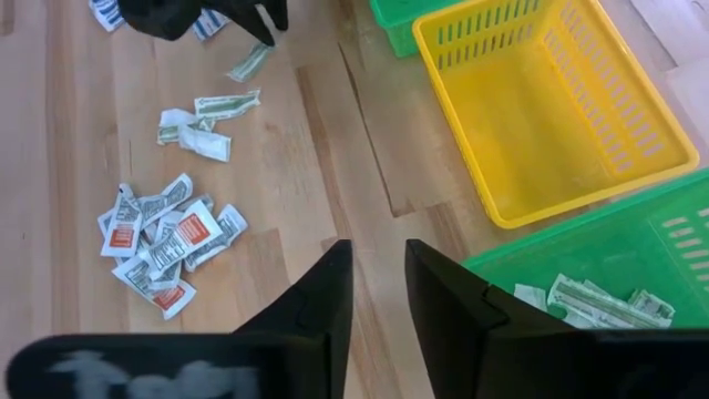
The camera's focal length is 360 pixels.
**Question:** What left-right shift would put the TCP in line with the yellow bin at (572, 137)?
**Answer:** 147mm right

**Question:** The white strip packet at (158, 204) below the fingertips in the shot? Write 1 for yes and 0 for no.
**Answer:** 0

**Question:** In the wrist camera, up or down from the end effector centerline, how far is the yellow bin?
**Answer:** 5mm up

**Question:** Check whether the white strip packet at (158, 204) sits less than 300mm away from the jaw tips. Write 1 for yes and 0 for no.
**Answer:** 1

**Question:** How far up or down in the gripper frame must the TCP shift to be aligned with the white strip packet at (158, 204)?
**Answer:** 54mm down

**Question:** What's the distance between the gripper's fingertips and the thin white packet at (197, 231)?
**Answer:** 215mm

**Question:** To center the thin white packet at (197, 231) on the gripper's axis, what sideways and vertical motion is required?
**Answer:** 131mm left, 67mm down

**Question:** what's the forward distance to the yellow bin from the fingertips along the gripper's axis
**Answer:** 161mm

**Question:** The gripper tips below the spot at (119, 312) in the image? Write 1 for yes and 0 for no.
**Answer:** 0

